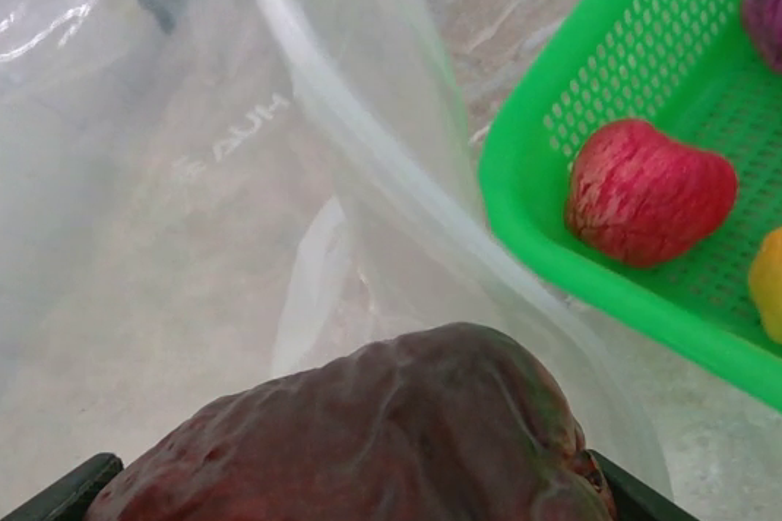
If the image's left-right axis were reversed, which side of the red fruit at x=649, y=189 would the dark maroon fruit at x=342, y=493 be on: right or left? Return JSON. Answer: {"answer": "right"}
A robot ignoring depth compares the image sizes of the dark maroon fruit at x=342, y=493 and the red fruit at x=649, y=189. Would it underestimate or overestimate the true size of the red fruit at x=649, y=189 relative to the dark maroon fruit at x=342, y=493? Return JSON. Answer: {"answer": "underestimate"}
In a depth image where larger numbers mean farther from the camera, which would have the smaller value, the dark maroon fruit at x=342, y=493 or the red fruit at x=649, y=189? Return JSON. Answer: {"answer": "the dark maroon fruit"}
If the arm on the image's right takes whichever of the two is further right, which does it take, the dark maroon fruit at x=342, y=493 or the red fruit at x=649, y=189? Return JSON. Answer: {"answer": "the red fruit"}
